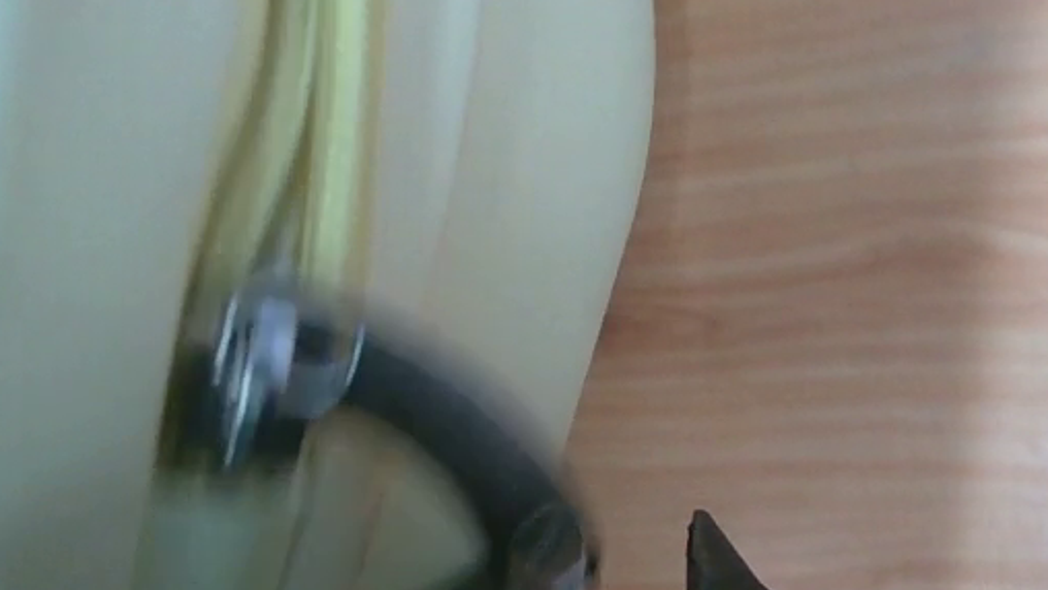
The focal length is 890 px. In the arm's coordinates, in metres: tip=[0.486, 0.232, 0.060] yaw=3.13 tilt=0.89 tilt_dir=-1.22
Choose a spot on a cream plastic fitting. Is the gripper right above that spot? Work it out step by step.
Cream plastic fitting: pixel (19, 46)
Where the gripper would land: (689, 505)
Gap right in the image ≈ -0.016 m
Gap up in the image ≈ 0.055 m
Image right, in the arm's axes = (cos(yaw), sin(yaw)) = (cos(3.13), sin(3.13)) = (-1.000, 0.012)
Image up, in the arm's axes = (-sin(yaw), cos(yaw)) = (-0.012, -1.000)
Move = gap right × image right + gap up × image up = -0.016 × (-1.000, 0.012) + 0.055 × (-0.012, -1.000) = (0.015, -0.055) m
Target = tip + move = (0.486, 0.232) + (0.015, -0.055) = (0.501, 0.177) m
Distance to move = √(0.015² + (-0.055)²) = 0.057 m
Lined up (within 0.02 m)? 0.057 ≥ 0.02, so no
